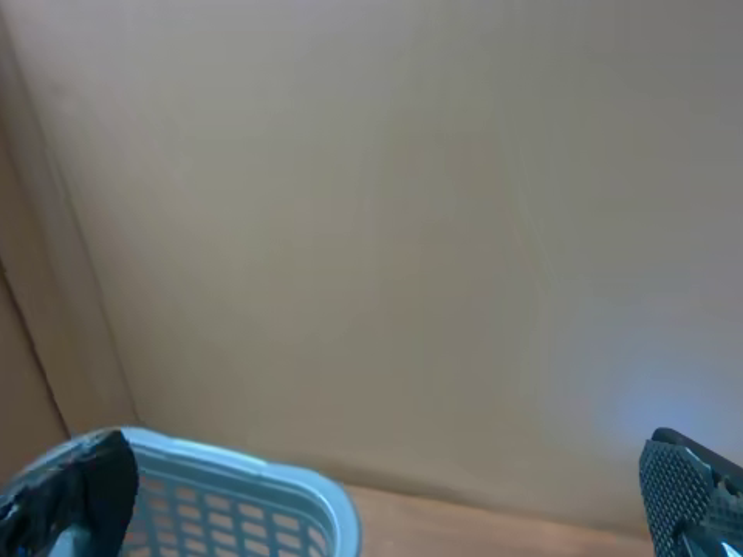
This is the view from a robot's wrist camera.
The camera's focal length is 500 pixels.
the basket located at x=246, y=495 height off gripper centerline, wrist view ... Down: 29.8 cm
fingertips to the basket located at x=246, y=495 along approach axis ... 24.4 cm
lateral correction for the basket located at x=246, y=495 ... Left
